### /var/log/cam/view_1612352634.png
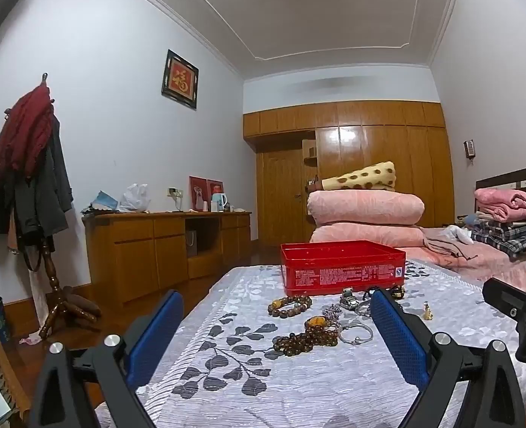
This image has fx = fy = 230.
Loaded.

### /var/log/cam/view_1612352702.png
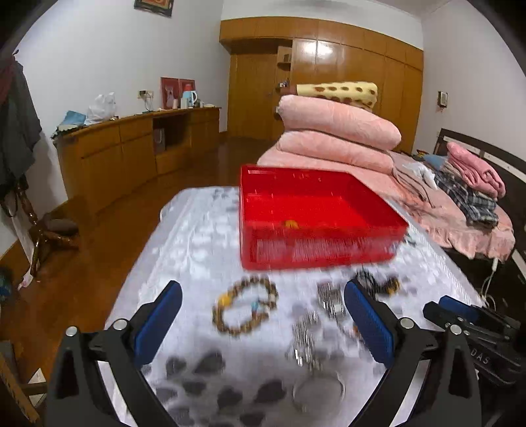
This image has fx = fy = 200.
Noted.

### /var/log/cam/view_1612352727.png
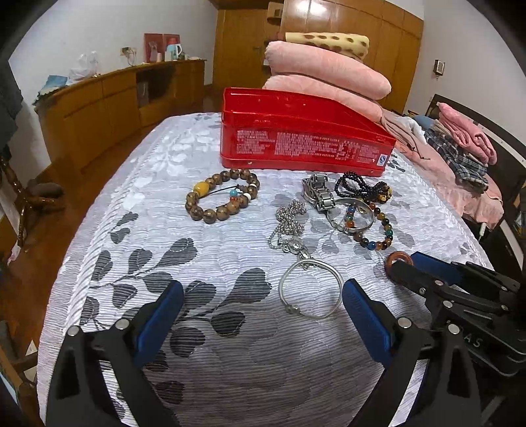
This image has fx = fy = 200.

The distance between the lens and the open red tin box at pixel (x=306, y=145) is 22 cm.
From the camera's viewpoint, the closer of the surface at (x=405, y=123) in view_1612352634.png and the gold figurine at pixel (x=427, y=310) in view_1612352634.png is the gold figurine at pixel (x=427, y=310) in view_1612352634.png.
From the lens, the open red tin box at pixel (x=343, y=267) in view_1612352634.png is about 40 cm away.
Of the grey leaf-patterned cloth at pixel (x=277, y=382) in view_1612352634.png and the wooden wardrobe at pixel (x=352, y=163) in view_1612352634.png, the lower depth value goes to the grey leaf-patterned cloth.
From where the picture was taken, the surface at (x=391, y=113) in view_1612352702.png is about 249 cm away.
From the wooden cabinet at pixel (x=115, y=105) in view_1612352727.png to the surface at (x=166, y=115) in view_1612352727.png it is 71 cm.
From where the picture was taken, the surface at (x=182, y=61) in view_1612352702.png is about 193 cm away.
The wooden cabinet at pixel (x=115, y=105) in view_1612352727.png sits 104 cm from the camera.
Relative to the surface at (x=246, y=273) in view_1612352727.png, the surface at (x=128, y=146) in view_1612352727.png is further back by 109 cm.
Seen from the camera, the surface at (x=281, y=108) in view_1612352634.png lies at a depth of 387 cm.
